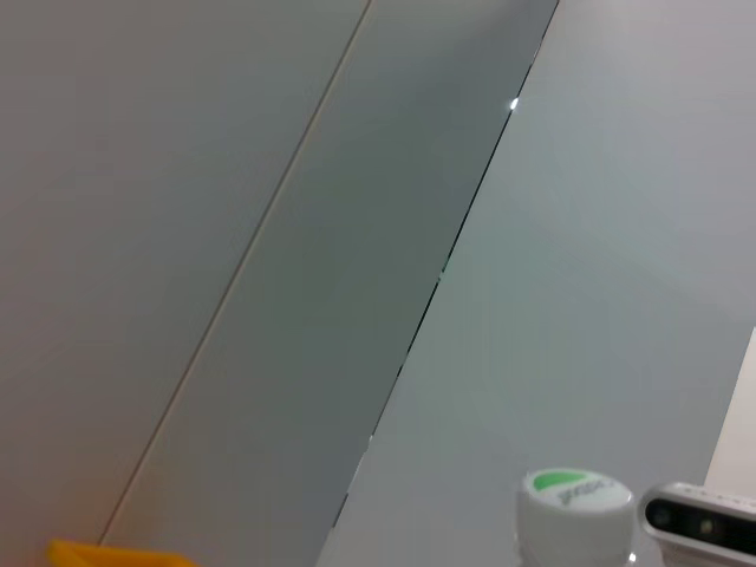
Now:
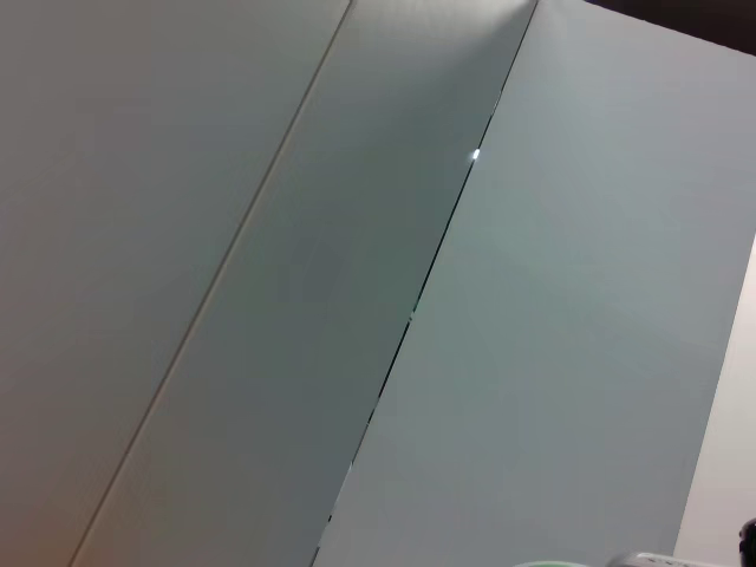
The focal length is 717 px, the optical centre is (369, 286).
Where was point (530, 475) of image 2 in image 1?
[555, 434]
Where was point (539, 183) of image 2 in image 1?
[575, 141]
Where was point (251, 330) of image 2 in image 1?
[285, 288]
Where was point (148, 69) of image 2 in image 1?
[190, 26]
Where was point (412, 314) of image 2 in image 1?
[441, 274]
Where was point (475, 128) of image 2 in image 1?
[511, 83]
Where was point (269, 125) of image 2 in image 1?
[308, 83]
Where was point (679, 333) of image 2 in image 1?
[712, 298]
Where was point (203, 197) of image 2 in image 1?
[242, 157]
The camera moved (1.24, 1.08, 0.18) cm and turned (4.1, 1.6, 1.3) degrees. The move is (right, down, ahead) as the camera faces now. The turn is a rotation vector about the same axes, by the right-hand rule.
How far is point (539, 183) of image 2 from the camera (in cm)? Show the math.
Match in image 1: (575, 141)
Lens distortion: small
With the camera's turn undone = (575, 141) rotated by (-4.1, -1.6, -1.3) degrees = (548, 190)
Parallax in x = 548 − 539 = 9 px, too small to triangulate
Depth ≈ 100.7 cm
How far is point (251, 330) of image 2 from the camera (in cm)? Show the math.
Match in image 1: (285, 288)
Lens distortion: small
With the camera's turn undone = (285, 288) rotated by (-4.1, -1.6, -1.3) degrees = (265, 342)
Parallax in x = 265 − 251 = 14 px
Pixels from centre = 265 − 369 = -104 px
Depth = (focal length × move right − pixels from centre × move ahead) / parallax = (717 × 1.24 − (-104) × 0.18) / 14 = (889.08 − (-18.72)) / 14 = 907.8 / 14 = 64.8 cm
